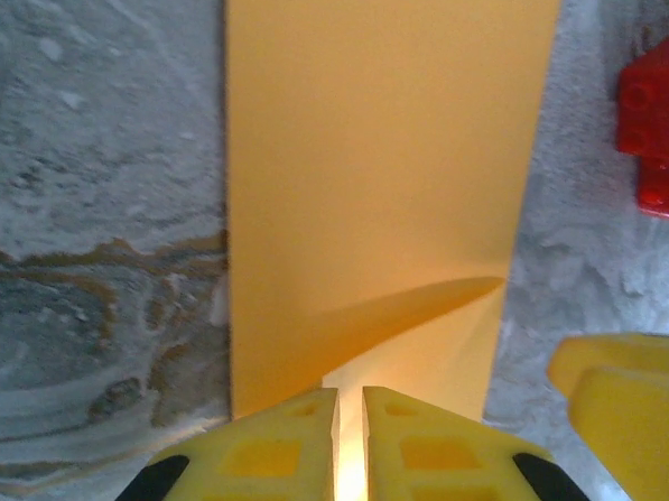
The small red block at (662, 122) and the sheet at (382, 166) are 113 mm apart.
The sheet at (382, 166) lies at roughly 102 mm from the camera.
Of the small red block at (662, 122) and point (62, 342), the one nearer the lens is point (62, 342).
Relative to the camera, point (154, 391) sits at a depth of 87 mm.
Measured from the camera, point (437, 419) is 73 mm away.
